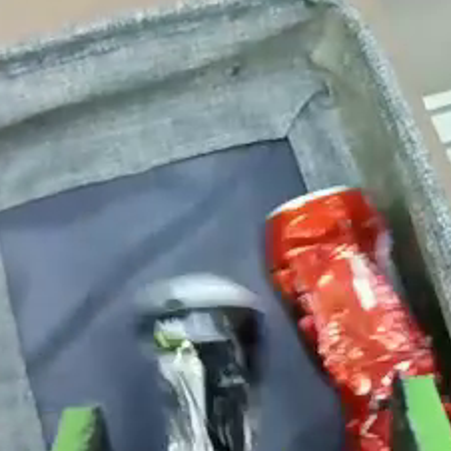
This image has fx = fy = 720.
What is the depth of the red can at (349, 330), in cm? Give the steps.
Actual span ≈ 4.8 cm
Opposite edges: (308, 347), (408, 308)
Span in the image = √((408 − 308)² + (347 − 308)²) = 107 px
Depth = focal length × actual span / span in the image = 720 × 4.8 / 107 = 32.3 cm
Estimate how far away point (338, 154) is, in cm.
37.2
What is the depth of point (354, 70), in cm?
33.4
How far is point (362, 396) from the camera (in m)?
0.298
